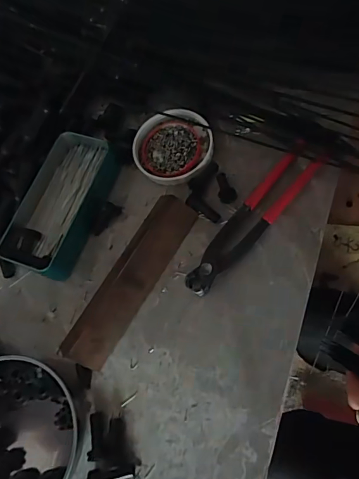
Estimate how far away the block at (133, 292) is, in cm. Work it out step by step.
Edges: (183, 201), (77, 362)
True size ≈ 18.5 cm
Size in pixels = √((183 − 77)² + (362 − 201)²) = 193 px
Focal length ≈ 400 px
Depth = focal length × true size ÷ size in pixels = 400 × 18.5 ÷ 193 = 38.3 cm
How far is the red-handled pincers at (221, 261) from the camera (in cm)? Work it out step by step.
Edges: (312, 161), (196, 295)
True size ≈ 17.7 cm
Size in pixels = √((312 − 196)² + (295 − 161)²) = 177 px
Depth = focal length × true size ÷ size in pixels = 400 × 17.7 ÷ 177 = 40.0 cm
